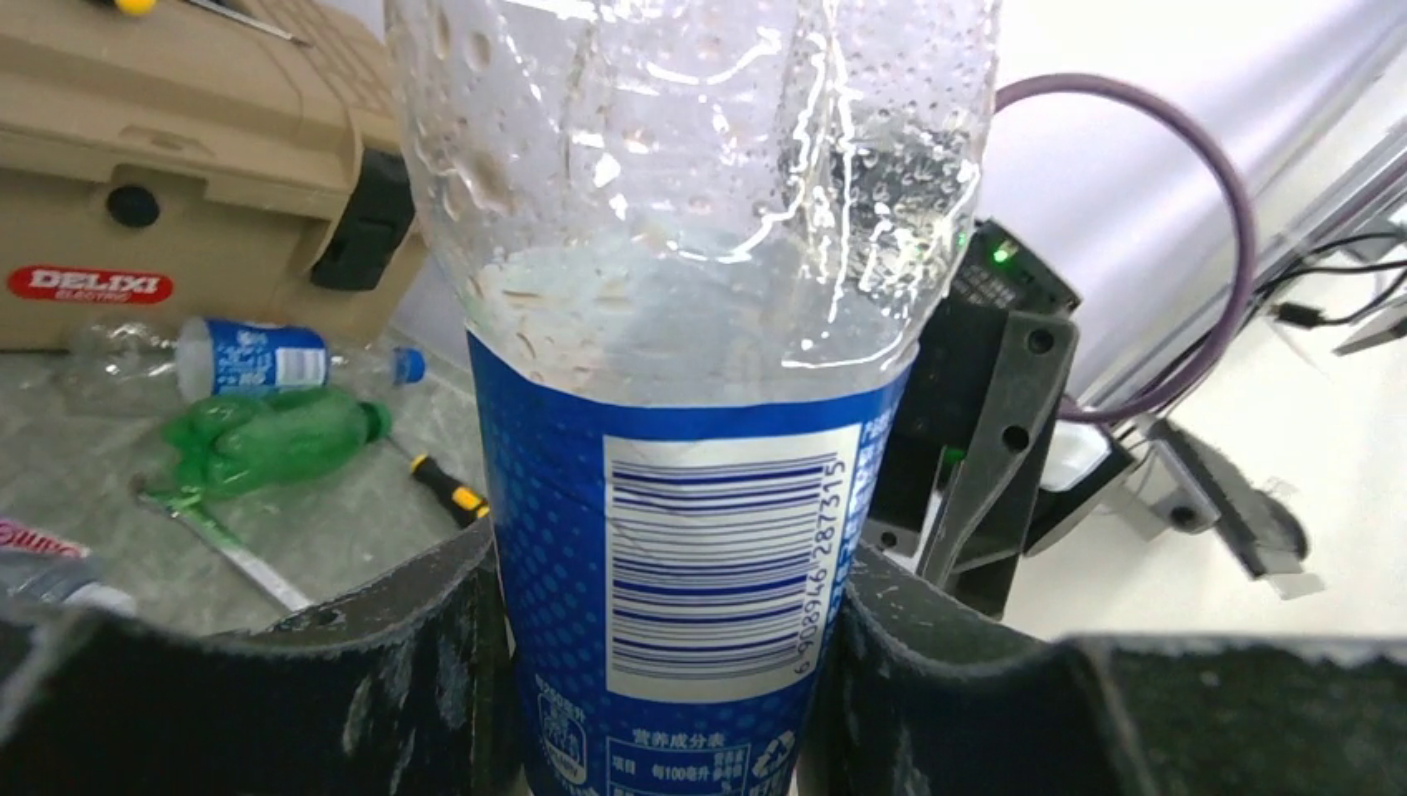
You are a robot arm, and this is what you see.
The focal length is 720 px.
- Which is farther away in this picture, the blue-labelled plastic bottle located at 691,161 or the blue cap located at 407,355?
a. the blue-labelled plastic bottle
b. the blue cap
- b.
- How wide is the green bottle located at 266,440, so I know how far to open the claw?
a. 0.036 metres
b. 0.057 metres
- b.
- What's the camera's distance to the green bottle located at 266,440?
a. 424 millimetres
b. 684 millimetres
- a.
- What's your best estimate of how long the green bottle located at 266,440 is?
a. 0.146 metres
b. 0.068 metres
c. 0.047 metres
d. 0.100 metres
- a.
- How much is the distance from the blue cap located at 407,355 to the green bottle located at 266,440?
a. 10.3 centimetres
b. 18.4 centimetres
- b.
